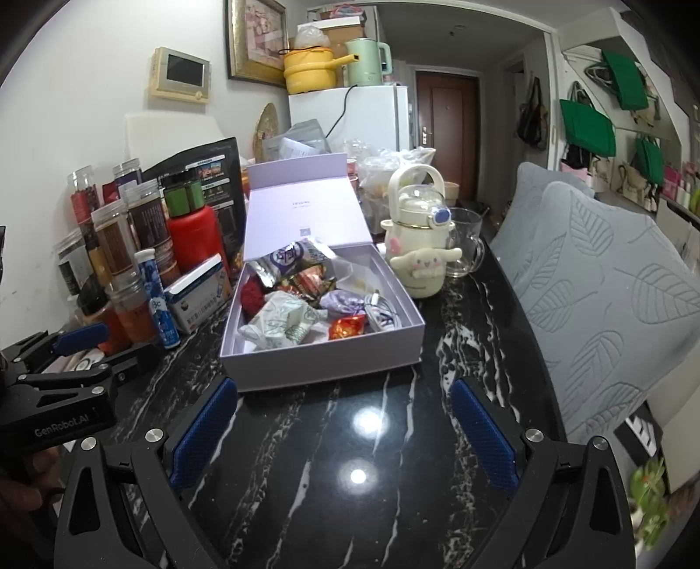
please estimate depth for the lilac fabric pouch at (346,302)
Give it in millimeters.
360 millimeters

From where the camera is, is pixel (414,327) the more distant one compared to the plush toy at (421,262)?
nope

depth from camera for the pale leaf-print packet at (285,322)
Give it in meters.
0.305 meters

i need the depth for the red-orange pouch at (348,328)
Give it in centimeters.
32.1 centimeters

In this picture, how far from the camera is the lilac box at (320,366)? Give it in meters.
0.282 meters

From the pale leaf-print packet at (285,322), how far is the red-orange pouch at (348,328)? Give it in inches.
3.0 inches

